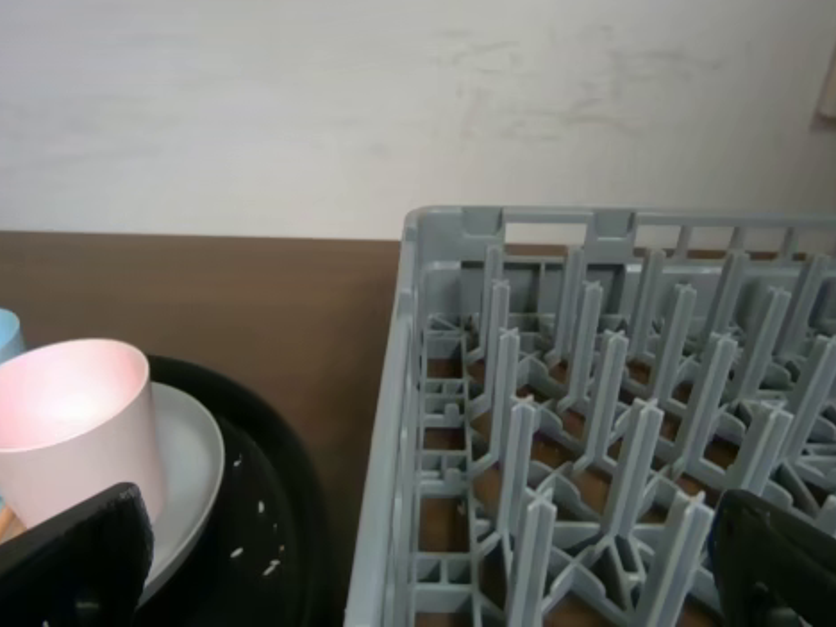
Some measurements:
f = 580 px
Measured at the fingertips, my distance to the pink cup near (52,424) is 26.2 centimeters.
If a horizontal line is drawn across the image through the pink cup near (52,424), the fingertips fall below it.
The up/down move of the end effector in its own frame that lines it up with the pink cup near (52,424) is 10.0 centimeters down.
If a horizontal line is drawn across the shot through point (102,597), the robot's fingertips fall above it.
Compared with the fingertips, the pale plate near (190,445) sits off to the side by 13.6 centimeters left.
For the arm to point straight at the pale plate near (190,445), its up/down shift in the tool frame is 14.3 centimeters down.
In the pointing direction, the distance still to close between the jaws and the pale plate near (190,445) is 19.8 centimeters.
